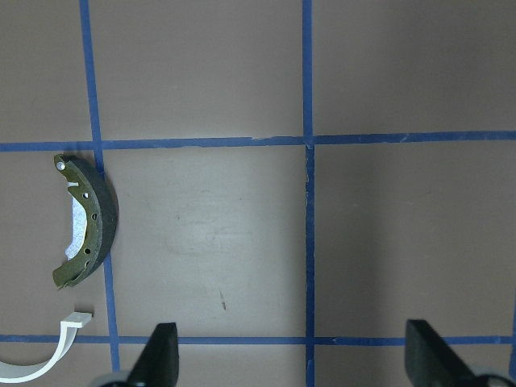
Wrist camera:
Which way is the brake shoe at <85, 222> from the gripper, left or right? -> Left.
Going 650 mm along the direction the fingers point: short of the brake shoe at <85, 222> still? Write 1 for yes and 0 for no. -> 0
